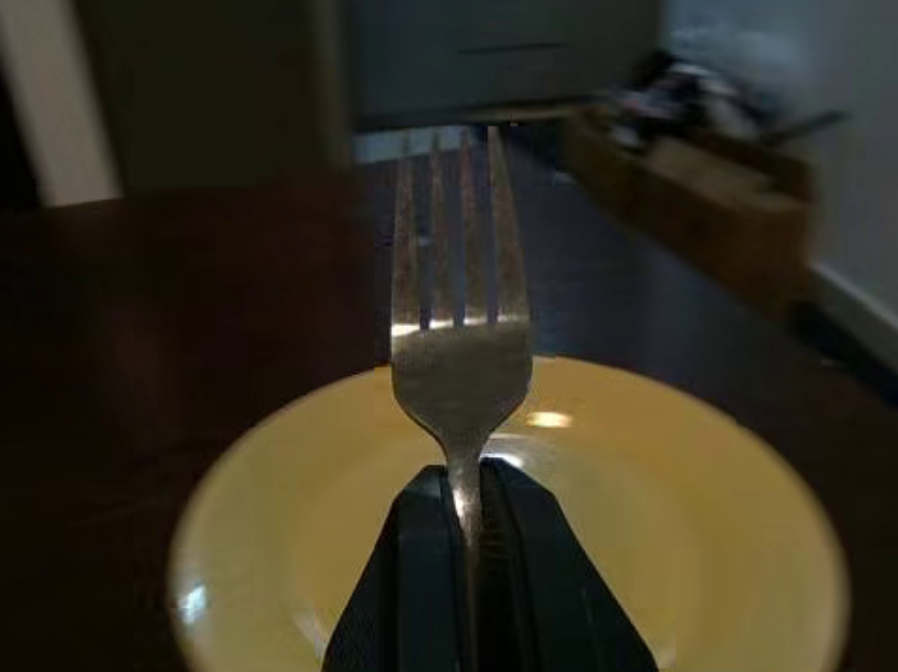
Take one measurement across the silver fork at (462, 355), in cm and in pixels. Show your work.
Real size ≈ 2.3 cm
Endpoints: (392, 355), (529, 355)
Size in the image = 529 - 392 = 137 px
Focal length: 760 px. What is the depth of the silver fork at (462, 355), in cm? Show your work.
Distance = focal length × real size / size in the image = 760 × 2.3 / 137 = 12.8 cm
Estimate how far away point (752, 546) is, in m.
0.22
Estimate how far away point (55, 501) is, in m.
0.28
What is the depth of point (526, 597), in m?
0.08
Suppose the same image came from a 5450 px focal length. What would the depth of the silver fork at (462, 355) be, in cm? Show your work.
Distance = focal length × real size / size in the image = 5450 × 2.3 / 137 = 91.5 cm
